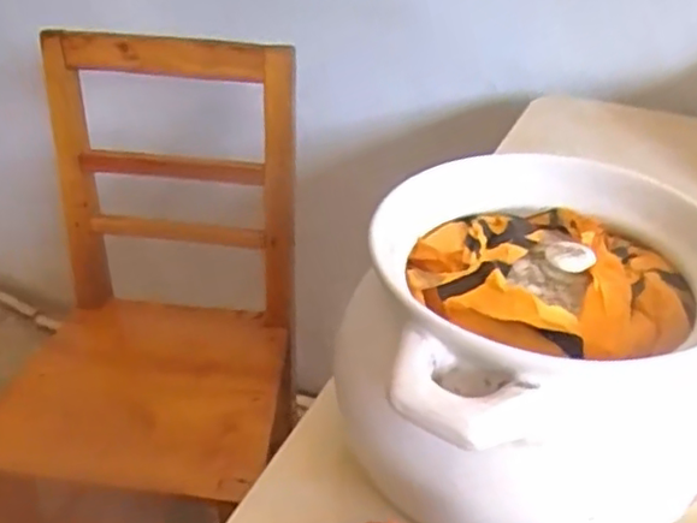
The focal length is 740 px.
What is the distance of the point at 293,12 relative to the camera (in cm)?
114.6

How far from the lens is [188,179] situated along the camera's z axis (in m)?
0.93

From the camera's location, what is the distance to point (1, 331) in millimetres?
1475

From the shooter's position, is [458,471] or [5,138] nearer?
[458,471]

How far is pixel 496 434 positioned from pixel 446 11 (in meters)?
1.00

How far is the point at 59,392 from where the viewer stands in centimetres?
87.6

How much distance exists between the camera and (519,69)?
51.13 inches

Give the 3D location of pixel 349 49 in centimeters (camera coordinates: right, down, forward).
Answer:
(0.1, -34.3, 124.9)

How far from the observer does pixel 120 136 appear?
1.28 meters

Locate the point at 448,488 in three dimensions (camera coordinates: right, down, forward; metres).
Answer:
(0.045, 0.102, 0.323)

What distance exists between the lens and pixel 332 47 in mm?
1242

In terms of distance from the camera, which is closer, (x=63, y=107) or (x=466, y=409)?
(x=466, y=409)

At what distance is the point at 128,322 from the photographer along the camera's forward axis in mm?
991

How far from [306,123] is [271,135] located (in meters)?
0.52

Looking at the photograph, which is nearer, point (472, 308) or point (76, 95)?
point (472, 308)

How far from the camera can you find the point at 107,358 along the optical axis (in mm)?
927

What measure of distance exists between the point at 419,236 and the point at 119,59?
1.990ft

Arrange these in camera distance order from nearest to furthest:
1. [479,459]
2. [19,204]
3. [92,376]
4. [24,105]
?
[479,459] < [92,376] < [24,105] < [19,204]

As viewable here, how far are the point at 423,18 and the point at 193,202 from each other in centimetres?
49.6

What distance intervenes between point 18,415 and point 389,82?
0.83m

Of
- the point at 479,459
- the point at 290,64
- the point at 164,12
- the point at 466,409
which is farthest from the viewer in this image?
the point at 164,12

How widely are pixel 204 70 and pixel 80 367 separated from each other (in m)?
0.39

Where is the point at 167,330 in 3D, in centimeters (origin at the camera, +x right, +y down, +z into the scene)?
(-24.6, 9.5, 99.1)
